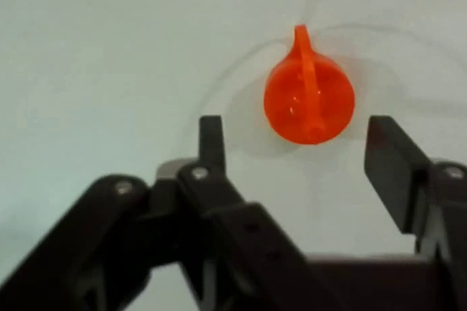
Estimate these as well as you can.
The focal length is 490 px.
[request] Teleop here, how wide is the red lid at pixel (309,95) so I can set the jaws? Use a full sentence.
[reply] The red lid at pixel (309,95) is approximately 4.0 centimeters in width.
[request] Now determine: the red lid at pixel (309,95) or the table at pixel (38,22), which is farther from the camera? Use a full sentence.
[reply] Out of the red lid at pixel (309,95) and the table at pixel (38,22), the one further from the camera is the table.
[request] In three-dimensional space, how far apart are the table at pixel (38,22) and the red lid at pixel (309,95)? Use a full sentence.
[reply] The actual distance between the table at pixel (38,22) and the red lid at pixel (309,95) is close to 13.6 centimeters.
